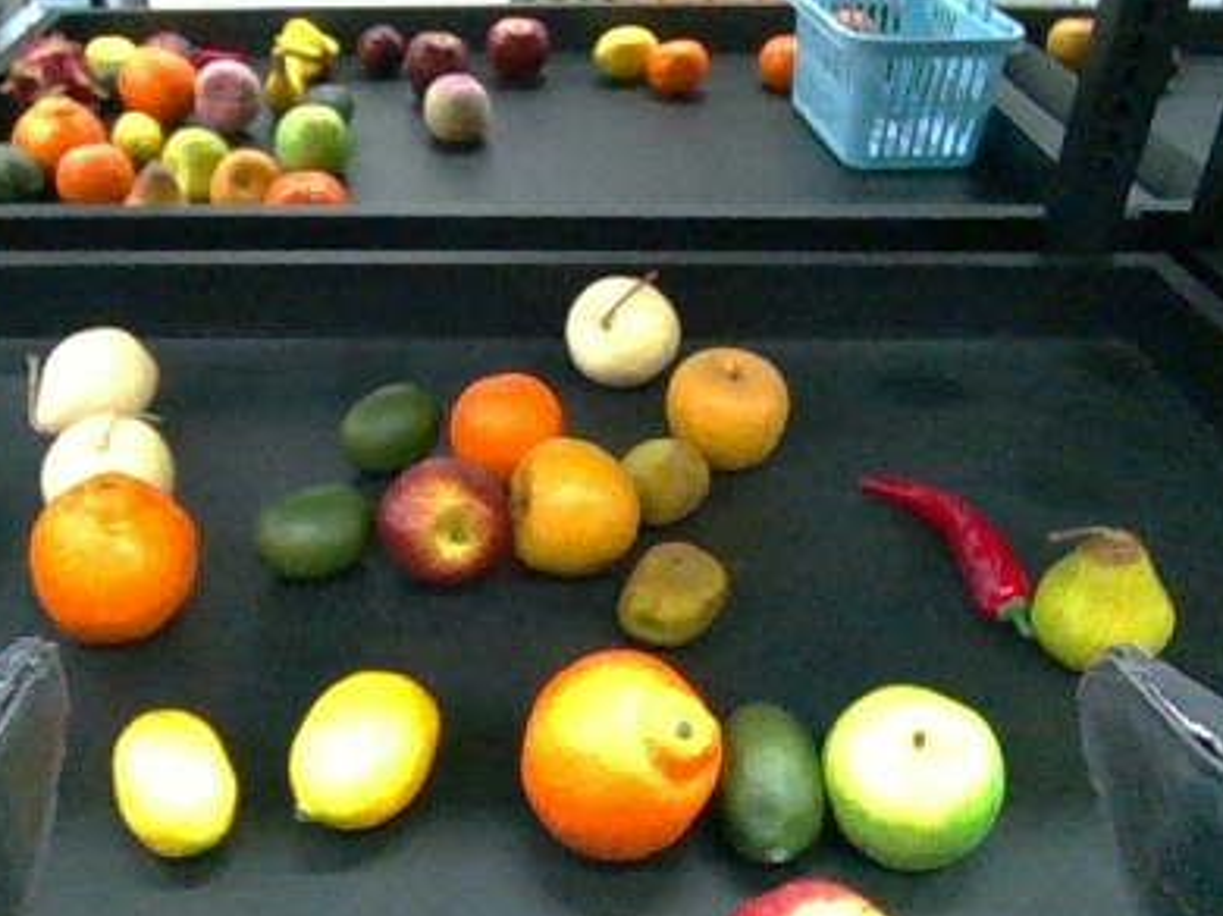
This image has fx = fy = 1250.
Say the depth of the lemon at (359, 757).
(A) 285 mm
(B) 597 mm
(B) 597 mm
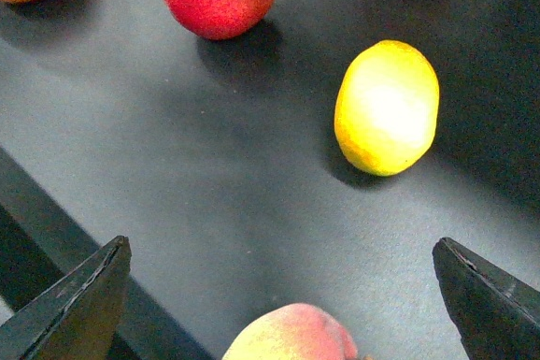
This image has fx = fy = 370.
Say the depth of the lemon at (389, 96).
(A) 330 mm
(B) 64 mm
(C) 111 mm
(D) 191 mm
(D) 191 mm
